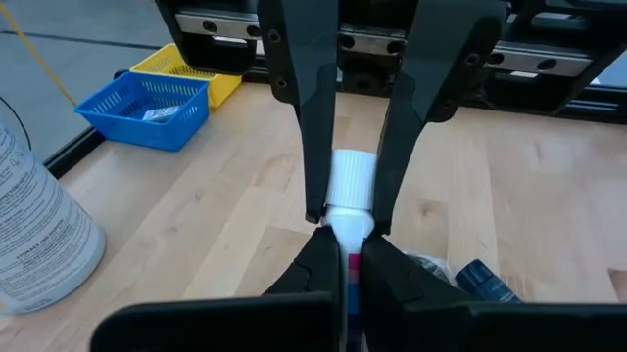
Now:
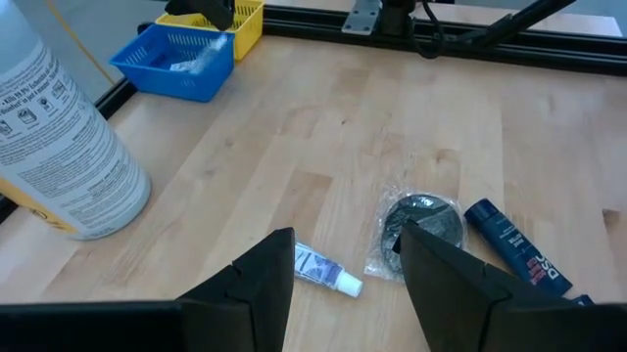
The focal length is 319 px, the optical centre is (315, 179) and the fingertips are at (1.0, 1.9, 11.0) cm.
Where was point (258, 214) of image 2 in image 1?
[224, 278]
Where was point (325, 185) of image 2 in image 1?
[300, 244]
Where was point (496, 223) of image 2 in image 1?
[491, 289]
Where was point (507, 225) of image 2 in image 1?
[505, 291]
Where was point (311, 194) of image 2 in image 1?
[284, 254]
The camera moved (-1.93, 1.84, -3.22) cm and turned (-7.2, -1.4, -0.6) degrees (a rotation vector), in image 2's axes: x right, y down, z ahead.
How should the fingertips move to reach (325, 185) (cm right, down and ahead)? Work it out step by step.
In image 1: (300, 244)
Lens distortion: small
Without the rotation = (300, 244) rotated by (7.2, 1.4, 0.6) degrees = (308, 203)
Shift in y = 203 − 185 = 18 px
Pixels from centre = 203 − 179 = 24 px
Depth = (focal length × move down − pixels from centre × move ahead) ÷ shift = (319 × 1.84 − 24 × (-3.22)) ÷ 18 = (586.96 − (-77.28)) ÷ 18 = 664.24 ÷ 18 = 36.9 cm
Right of the camera = (x − centre x) × depth ÷ focal length = (325 − 315) × 36.9 ÷ 319 = 1.2 cm
Down from the camera = (y − centre y) × depth ÷ focal length = (185 − 179) × 36.9 ÷ 319 = 0.7 cm
Offset = (right, down, depth) − fingertips = (1.2, 0.7, 36.9) − (1.0, 1.9, 11.0) = (0.2, -1.2, 25.9) cm
Between the fingers? no
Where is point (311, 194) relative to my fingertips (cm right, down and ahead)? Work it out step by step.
In image 1: (284, 254)
Lens distortion: small
Without the rotation = (284, 254) rotated by (7.2, 1.4, 0.6) degrees = (292, 212)
Shift in x = 292 − 311 = -19 px
Pixels from centre = 292 − 315 = -23 px
Depth = (focal length × move right − pixels from centre × move ahead) ÷ shift = (319 × (-1.93) − (-23) × (-3.22)) ÷ (-19) = (-615.67 − 74.06) ÷ (-19) = -689.73 ÷ (-19) = 36.3 cm
Right of the camera = (x − centre x) × depth ÷ focal length = (311 − 315) × 36.3 ÷ 319 = -0.5 cm
Down from the camera = (y − centre y) × depth ÷ focal length = (194 − 179) × 36.3 ÷ 319 = 1.7 cm
Offset = (right, down, depth) − fingertips = (-0.5, 1.7, 36.3) − (1.0, 1.9, 11.0) = (-1.5, -0.2, 25.3) cm
Between the fingers? no
